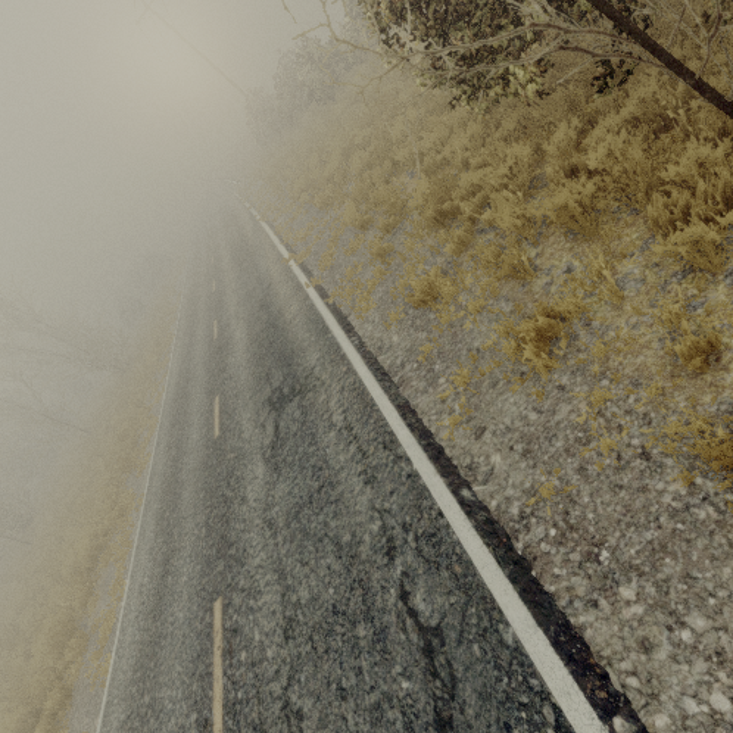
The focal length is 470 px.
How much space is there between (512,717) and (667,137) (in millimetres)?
5511

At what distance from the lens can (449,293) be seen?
21.1ft

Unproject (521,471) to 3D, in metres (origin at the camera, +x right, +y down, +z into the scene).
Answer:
(1.38, 0.92, 4.33)

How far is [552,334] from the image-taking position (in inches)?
186

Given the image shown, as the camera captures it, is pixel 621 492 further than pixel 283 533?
No

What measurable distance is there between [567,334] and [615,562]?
204cm

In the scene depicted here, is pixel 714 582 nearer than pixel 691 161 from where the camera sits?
Yes

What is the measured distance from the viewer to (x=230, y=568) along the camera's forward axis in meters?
6.98

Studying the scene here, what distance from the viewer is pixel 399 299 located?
7.63 m

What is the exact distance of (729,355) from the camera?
11.4 ft

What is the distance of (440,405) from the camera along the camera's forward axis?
557cm

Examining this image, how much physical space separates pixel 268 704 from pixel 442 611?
2322mm

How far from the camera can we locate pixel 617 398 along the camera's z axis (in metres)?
3.97

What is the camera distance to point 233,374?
38.5 feet

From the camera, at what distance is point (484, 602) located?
3848 mm

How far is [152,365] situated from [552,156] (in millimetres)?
22741

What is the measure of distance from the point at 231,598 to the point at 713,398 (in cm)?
602

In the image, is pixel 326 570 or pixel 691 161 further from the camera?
pixel 326 570

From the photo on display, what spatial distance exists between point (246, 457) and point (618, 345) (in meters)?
6.42

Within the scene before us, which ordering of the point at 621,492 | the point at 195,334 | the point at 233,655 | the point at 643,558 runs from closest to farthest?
the point at 643,558, the point at 621,492, the point at 233,655, the point at 195,334

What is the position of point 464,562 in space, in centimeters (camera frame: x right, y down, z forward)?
(82, 164, 416)

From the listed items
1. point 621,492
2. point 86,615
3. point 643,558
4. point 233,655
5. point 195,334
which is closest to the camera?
point 643,558
